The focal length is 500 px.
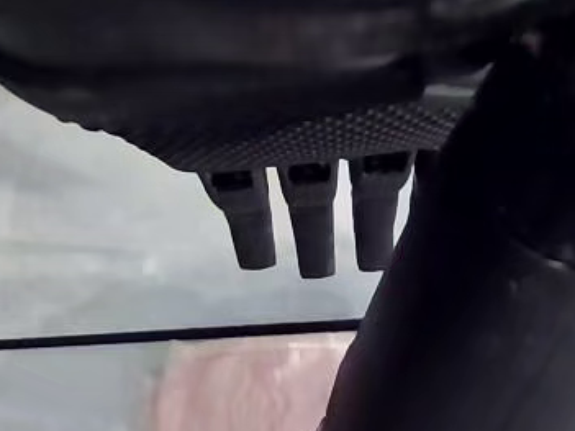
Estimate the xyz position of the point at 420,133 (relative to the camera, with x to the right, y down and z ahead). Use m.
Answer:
(0.021, -0.013, 0.080)

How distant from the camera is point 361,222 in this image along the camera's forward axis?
157 mm

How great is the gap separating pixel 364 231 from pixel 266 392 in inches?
4.22

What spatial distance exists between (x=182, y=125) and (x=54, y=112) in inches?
0.63

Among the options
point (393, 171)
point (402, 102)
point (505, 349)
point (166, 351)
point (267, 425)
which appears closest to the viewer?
point (505, 349)

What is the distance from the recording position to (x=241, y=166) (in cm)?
10.0

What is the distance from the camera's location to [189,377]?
9.45 inches

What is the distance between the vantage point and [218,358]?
24.0 cm

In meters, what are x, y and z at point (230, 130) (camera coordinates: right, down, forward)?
(-0.008, -0.012, 0.080)

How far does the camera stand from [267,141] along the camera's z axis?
85mm

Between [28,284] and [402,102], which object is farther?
[28,284]

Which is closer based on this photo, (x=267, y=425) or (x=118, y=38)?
(x=118, y=38)

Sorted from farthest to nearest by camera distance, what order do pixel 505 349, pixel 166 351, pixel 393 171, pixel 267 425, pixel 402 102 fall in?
pixel 166 351 > pixel 267 425 > pixel 393 171 > pixel 402 102 > pixel 505 349

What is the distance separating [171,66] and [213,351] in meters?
0.204

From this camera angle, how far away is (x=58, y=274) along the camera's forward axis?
1.065 ft

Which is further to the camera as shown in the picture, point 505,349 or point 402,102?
point 402,102

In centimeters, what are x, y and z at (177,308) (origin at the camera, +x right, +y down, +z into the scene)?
(-6.4, 5.6, 30.0)

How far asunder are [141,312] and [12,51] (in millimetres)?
264

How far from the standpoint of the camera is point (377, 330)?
0.059m

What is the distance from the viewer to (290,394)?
223 mm

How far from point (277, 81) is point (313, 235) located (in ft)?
0.346

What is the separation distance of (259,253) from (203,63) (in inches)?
4.42

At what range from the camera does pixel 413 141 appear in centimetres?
8.3
